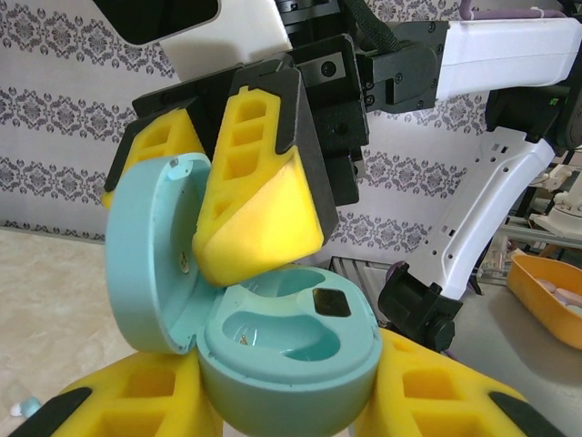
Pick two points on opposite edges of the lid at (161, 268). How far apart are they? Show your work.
Real size ≈ 3.7 cm
Opposite edges: (151, 159), (170, 352)
Apparent size = √((170 - 151)² + (352 - 159)²) = 194 px
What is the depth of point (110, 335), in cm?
45.8
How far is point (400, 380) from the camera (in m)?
0.067
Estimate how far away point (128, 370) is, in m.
0.069
